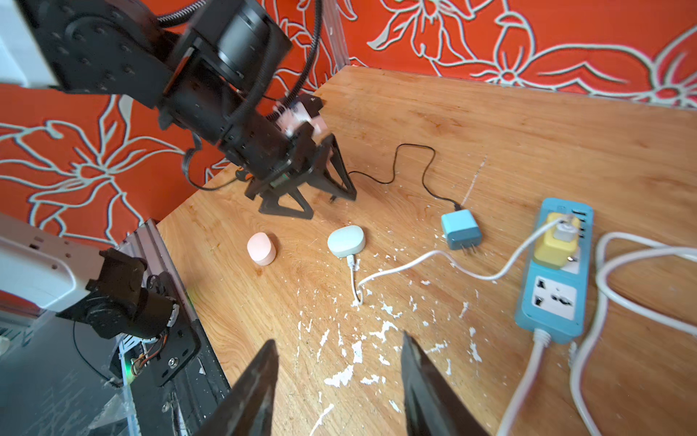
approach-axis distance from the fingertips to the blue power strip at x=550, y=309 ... 12.3 cm
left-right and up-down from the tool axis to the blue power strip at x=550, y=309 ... 21.5 cm to the right / 10.8 cm down
